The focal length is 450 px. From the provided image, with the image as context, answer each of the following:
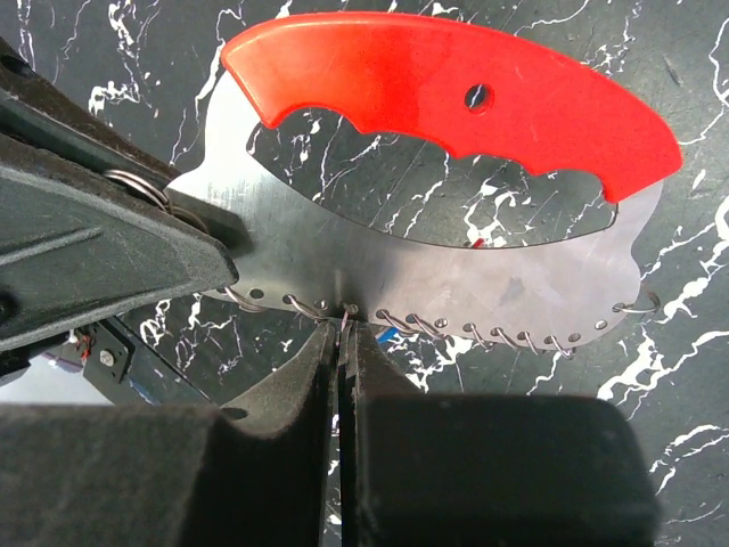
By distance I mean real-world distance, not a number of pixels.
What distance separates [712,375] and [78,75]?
20.50 inches

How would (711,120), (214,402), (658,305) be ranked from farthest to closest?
(214,402) → (658,305) → (711,120)

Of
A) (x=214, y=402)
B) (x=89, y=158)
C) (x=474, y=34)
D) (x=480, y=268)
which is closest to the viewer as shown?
(x=474, y=34)

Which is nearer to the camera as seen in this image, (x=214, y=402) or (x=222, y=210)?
(x=222, y=210)

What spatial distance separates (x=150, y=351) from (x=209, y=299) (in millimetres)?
126

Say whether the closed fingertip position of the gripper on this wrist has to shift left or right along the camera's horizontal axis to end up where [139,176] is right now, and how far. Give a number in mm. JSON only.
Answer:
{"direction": "left", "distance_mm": 53}

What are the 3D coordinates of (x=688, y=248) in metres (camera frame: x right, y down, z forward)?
(0.178, -0.016, 0.244)

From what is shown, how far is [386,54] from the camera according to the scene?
0.323 feet

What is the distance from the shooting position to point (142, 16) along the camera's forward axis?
333 millimetres

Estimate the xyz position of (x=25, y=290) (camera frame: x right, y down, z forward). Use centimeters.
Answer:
(-9.8, 0.4, 12.8)

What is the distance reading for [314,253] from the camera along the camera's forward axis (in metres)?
0.14

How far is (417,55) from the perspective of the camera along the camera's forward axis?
0.10 metres

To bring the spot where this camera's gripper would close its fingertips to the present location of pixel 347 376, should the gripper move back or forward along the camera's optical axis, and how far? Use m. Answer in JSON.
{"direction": "back", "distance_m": 0.051}

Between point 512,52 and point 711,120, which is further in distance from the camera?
point 711,120

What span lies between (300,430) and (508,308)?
98mm

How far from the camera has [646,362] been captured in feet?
0.90

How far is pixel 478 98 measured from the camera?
0.352 ft

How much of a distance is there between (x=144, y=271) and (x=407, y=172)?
204mm

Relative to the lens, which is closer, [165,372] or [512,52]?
[512,52]

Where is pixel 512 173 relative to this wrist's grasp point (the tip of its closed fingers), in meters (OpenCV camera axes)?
(0.096, -0.079, 0.118)

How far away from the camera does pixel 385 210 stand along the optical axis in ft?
1.01

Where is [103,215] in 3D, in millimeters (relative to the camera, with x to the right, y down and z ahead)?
(-67, -16, 113)

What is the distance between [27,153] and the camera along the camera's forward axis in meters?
0.11

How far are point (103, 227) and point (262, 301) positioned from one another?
4.9 centimetres

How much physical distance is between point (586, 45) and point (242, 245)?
0.21 meters

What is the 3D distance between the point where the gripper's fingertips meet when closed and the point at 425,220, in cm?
16.7

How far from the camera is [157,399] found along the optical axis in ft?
1.64
